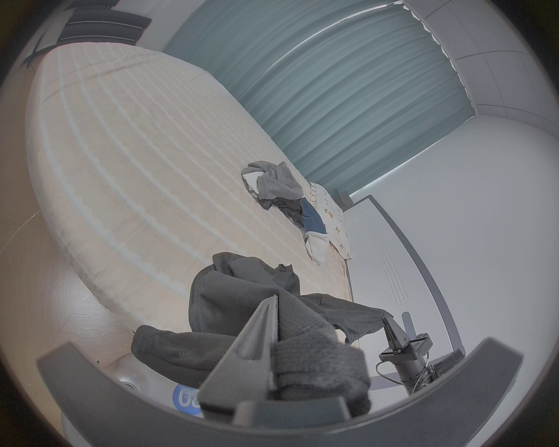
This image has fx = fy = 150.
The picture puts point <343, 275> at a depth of 859 millimeters.
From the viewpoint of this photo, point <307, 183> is 1382 millimeters away.
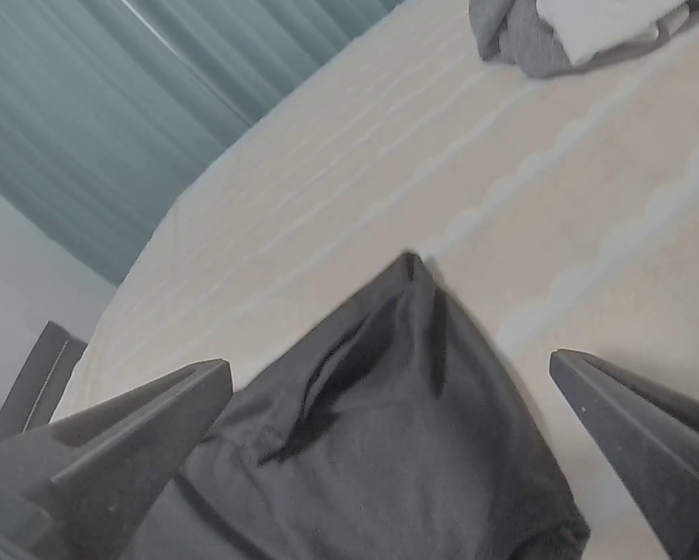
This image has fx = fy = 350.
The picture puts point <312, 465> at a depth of 174 millimeters.
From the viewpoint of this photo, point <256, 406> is 218 millimeters away.
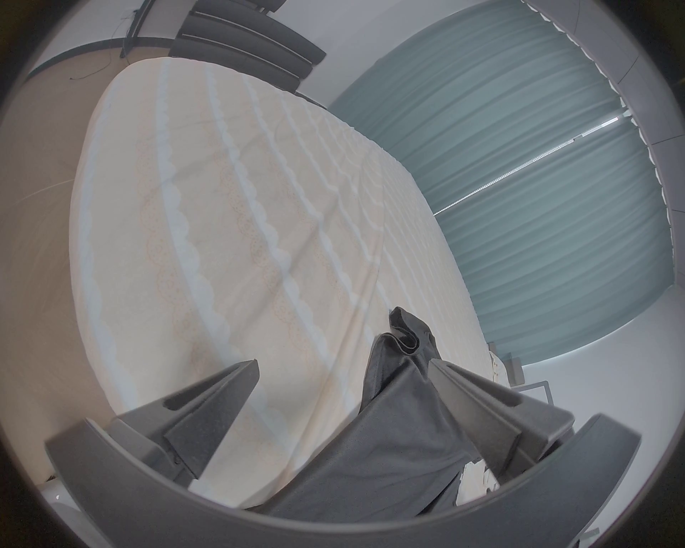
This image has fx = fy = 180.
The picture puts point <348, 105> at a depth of 1522 millimeters.
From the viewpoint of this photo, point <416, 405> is 223 millimeters away.
